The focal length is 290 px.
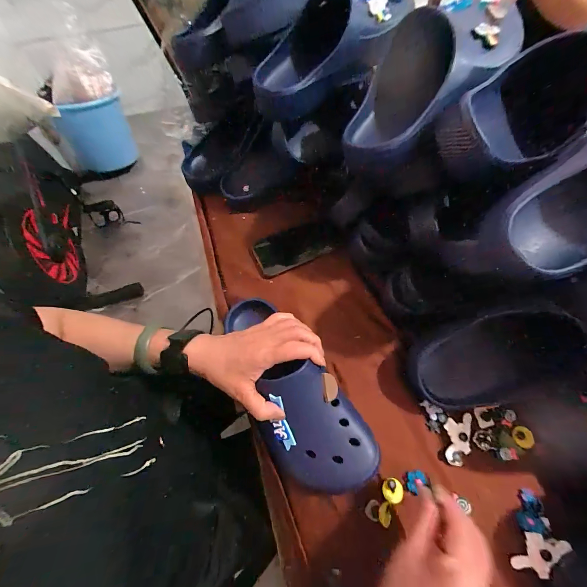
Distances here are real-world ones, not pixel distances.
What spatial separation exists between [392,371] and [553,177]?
0.272 m

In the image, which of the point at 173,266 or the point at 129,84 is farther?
the point at 129,84

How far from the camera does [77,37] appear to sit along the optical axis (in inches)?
52.12

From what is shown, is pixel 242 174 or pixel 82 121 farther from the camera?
pixel 82 121

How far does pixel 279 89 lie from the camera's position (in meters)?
0.454

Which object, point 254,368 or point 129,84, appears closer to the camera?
point 254,368

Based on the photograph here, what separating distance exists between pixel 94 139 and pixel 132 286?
0.800 m

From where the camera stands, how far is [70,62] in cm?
116.8

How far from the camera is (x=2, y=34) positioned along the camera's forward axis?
1.191 m

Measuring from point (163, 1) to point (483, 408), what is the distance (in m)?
0.845

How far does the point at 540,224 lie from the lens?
261 mm

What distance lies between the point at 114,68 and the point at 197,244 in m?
1.009

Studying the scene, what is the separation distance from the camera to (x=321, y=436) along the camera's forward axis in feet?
1.052

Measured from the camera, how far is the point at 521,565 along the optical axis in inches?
12.27

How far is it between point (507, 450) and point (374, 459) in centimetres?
17.9

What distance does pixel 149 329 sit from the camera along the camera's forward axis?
0.372 meters

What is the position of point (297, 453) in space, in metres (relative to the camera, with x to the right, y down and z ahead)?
(0.004, 0.176, 0.319)

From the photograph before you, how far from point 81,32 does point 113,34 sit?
0.163m

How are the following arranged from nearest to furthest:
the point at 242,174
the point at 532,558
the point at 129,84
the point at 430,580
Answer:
1. the point at 430,580
2. the point at 532,558
3. the point at 242,174
4. the point at 129,84

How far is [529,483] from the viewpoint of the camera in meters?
0.351

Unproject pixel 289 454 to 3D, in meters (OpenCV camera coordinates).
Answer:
(-0.004, 0.180, 0.324)

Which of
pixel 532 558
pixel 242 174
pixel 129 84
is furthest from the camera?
pixel 129 84

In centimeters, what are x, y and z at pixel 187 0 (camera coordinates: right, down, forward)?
(-19.6, -53.9, 53.5)
